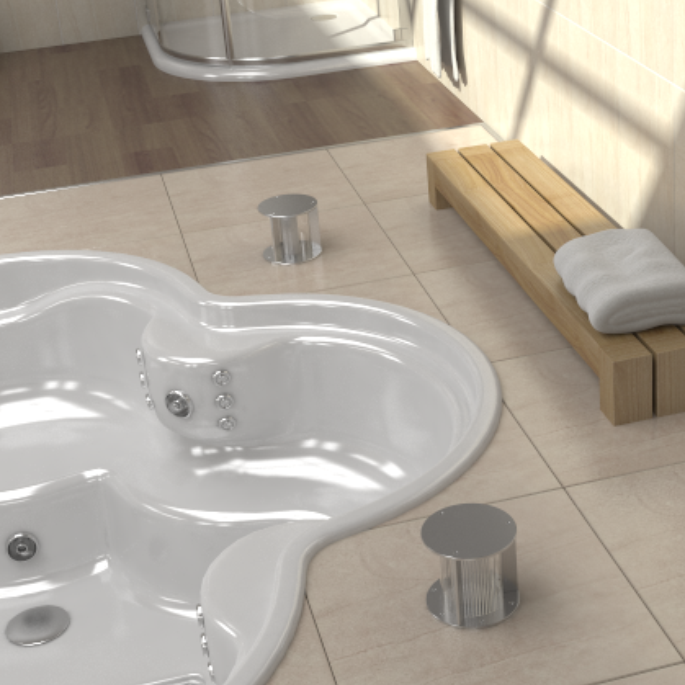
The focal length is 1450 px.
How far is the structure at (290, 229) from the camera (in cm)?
363.4
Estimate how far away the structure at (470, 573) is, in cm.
228.4
